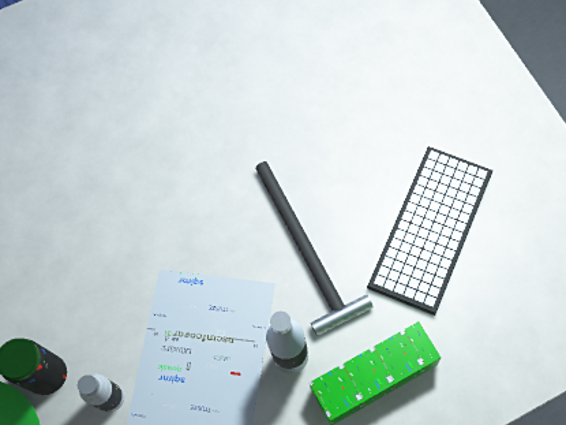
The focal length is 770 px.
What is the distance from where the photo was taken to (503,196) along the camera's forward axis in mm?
1405

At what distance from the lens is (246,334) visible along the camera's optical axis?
1.340 m

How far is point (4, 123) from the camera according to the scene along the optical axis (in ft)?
5.061

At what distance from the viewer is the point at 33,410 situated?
1293 mm

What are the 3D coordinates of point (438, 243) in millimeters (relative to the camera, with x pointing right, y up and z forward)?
(279, -56, 1363)

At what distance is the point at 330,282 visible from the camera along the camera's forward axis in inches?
52.87

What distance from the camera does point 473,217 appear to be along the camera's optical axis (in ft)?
4.525

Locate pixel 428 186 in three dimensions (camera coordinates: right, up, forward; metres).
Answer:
(0.268, 0.047, 1.406)

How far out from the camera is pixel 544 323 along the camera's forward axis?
4.281ft

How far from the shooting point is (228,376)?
51.68 inches

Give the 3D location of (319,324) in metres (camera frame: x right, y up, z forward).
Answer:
(0.063, -0.192, 1.309)

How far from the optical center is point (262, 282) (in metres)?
1.375
